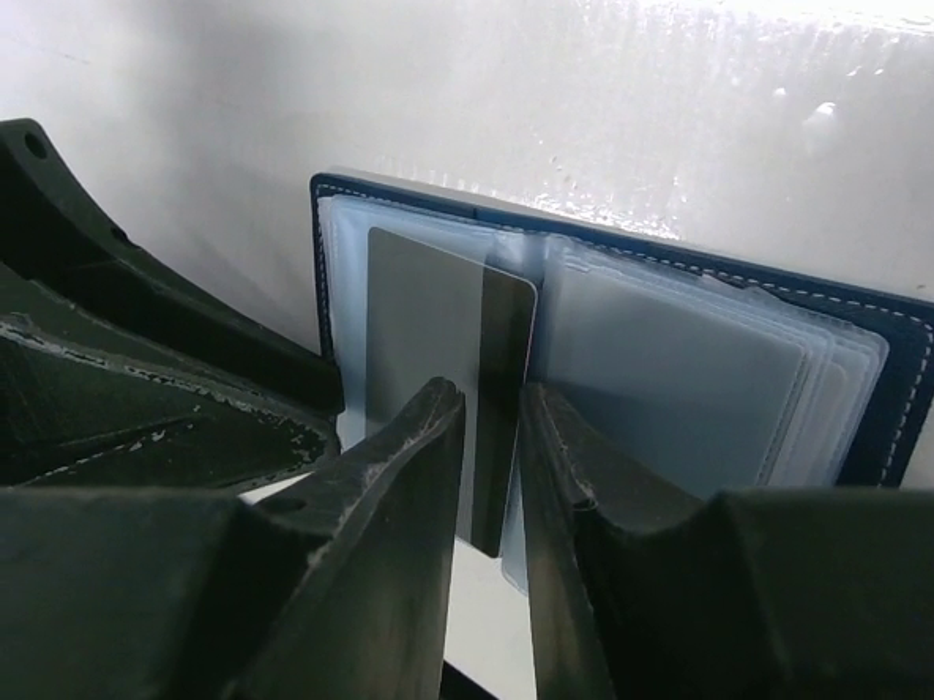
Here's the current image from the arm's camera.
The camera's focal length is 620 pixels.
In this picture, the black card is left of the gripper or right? left
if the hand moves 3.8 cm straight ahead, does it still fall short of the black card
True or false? false
